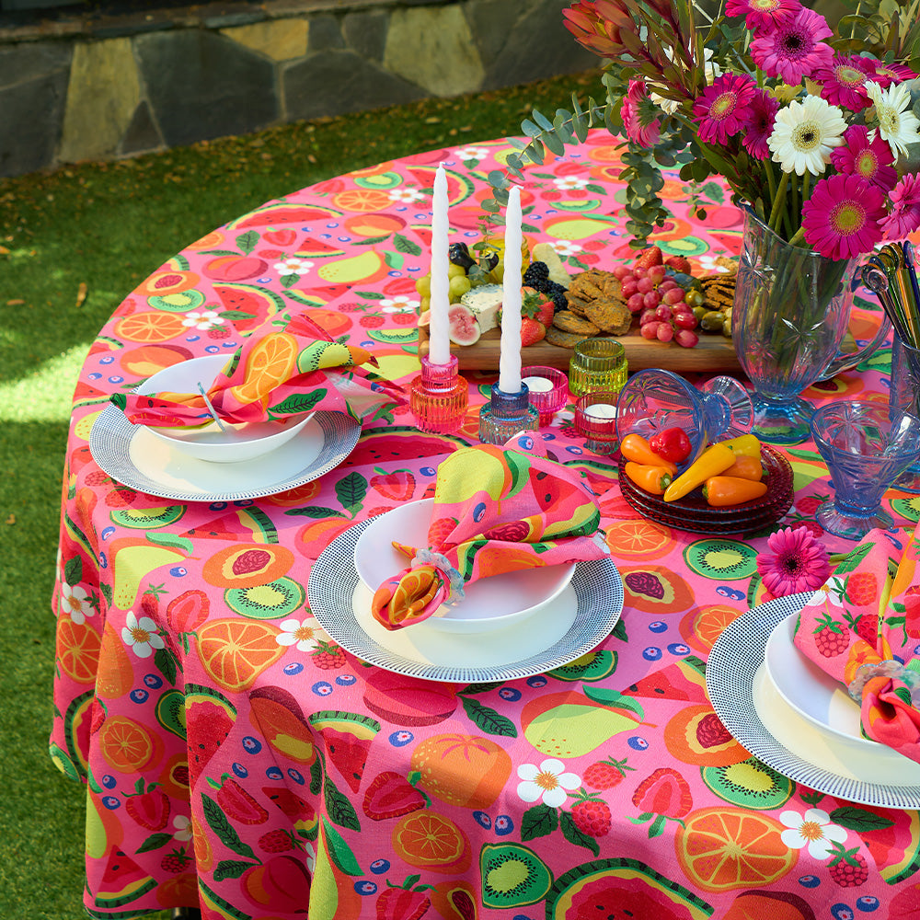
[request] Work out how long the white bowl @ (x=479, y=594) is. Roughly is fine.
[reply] 0.2 m
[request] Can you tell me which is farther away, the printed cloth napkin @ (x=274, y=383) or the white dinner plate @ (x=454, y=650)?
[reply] the printed cloth napkin
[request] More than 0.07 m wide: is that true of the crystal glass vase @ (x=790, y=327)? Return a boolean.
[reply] true
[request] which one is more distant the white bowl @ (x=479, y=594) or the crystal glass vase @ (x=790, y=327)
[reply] the crystal glass vase
